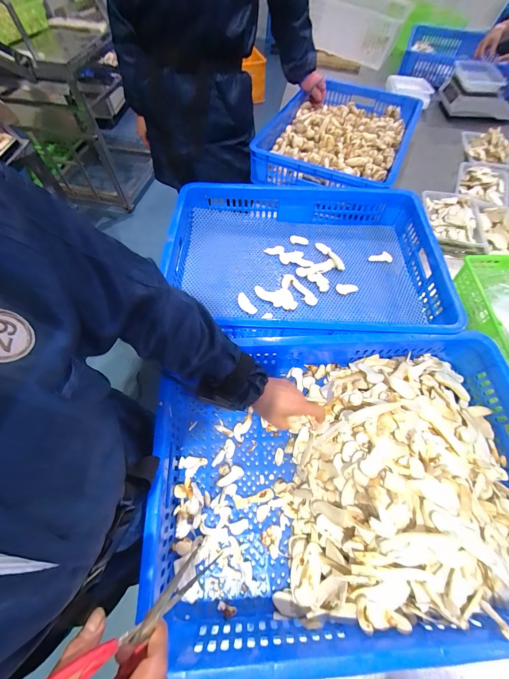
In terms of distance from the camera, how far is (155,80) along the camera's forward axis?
2.440 feet

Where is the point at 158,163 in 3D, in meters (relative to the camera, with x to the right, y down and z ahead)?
(-0.343, -0.630, 0.949)

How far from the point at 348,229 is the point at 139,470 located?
71.4 centimetres

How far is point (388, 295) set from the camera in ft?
2.054

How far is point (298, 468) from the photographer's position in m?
0.444

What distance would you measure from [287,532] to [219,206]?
0.725 metres

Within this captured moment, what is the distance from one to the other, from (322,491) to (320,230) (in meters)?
0.612

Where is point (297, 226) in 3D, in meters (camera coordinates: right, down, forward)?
(0.116, -0.305, 0.716)

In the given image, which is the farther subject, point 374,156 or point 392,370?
point 374,156

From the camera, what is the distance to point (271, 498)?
435mm

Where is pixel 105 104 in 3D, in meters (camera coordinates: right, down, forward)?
(-1.116, -1.768, 1.994)

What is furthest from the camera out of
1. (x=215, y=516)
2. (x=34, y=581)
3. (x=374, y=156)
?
(x=374, y=156)

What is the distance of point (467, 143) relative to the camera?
882 millimetres

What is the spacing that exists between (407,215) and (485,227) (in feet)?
0.715

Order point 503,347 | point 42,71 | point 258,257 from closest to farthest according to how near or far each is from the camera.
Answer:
point 503,347
point 258,257
point 42,71

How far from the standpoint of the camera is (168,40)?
661mm

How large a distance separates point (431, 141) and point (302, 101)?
0.507m

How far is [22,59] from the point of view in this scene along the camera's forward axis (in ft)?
3.572

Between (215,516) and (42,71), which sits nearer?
(215,516)

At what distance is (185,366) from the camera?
0.357 meters

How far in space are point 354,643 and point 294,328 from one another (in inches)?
16.49

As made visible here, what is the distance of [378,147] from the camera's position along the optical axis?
2.631ft

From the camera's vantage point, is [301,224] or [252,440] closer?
[252,440]
